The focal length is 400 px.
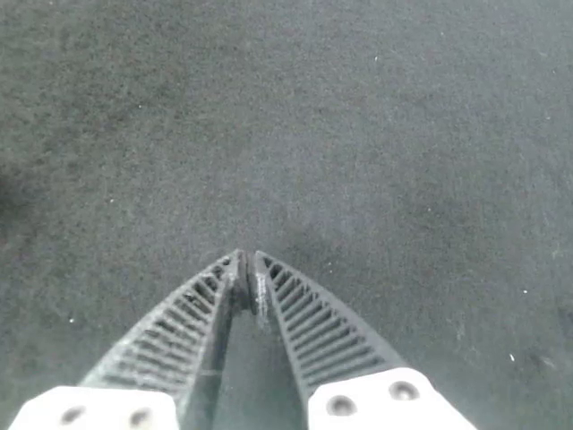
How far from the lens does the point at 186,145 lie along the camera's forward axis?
0.180m

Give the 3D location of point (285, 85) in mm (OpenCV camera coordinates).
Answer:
(-5, -64, 201)

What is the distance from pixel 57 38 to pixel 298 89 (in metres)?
0.113

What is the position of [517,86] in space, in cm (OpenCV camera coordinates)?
(12.7, -7.4, 23.2)

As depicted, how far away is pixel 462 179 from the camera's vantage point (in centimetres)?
20.3

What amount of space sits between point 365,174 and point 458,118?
0.066 m

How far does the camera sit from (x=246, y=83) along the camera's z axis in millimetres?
197

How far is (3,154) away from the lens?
162 millimetres

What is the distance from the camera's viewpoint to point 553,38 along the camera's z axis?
253 millimetres

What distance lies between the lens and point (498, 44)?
0.791 feet

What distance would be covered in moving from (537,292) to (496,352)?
38mm

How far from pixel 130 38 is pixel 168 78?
1.09 inches

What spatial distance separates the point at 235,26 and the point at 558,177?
0.614 feet

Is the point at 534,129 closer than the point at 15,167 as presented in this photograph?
No

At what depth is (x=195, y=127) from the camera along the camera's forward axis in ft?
0.601

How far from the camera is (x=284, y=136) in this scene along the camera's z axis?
0.627 ft

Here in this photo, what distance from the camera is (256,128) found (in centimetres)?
18.9

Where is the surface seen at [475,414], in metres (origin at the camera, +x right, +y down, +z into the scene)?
(0.074, 0.081, 0.166)
